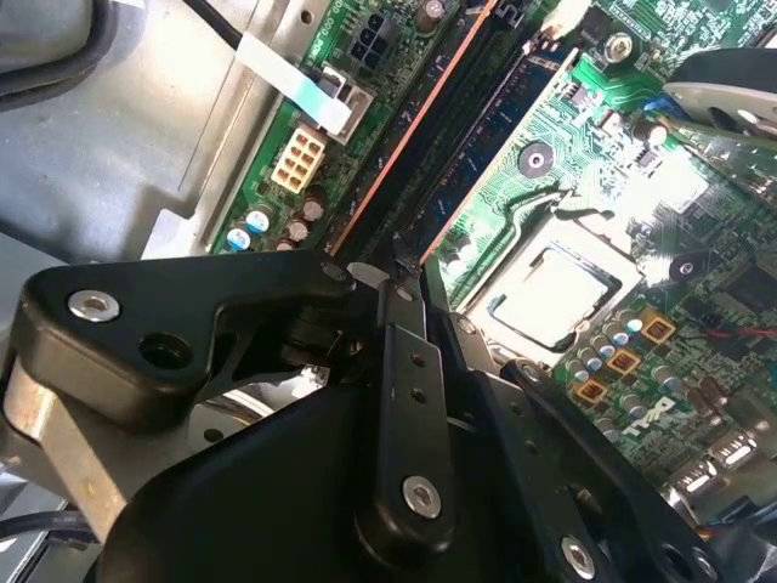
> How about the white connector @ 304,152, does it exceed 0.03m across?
No
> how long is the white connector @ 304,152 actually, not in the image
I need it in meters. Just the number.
0.020
